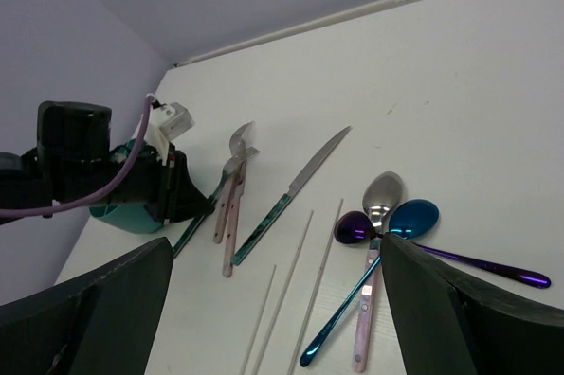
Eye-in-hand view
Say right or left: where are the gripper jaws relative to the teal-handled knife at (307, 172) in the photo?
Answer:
left
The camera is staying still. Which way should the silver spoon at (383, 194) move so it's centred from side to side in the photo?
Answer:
left
